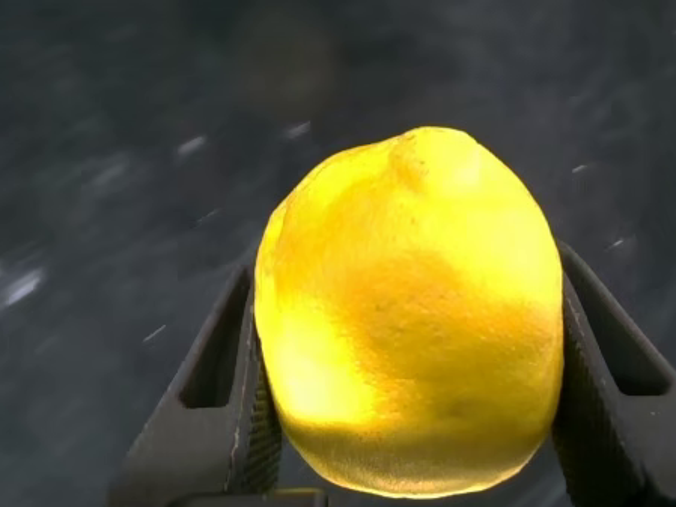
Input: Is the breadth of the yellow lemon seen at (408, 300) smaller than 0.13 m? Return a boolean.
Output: True
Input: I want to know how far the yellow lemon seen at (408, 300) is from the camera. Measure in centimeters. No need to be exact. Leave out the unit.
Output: 7
